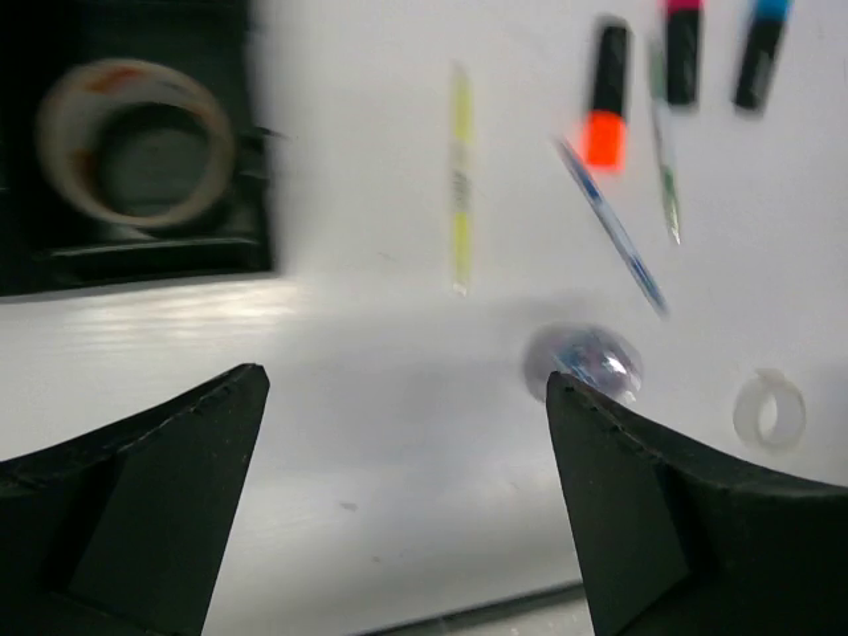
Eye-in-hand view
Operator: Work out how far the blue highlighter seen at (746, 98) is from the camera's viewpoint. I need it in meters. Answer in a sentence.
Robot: The blue highlighter seen at (746, 98) lies at roughly 0.394 meters from the camera.
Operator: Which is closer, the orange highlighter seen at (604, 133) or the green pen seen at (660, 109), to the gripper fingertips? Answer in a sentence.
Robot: For the orange highlighter seen at (604, 133) versus the green pen seen at (660, 109), the item nearer the tool tip is the orange highlighter.
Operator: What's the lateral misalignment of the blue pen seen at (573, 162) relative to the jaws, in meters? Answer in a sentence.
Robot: The left/right displacement of the blue pen seen at (573, 162) relative to the tool tip is 0.110 meters to the right.
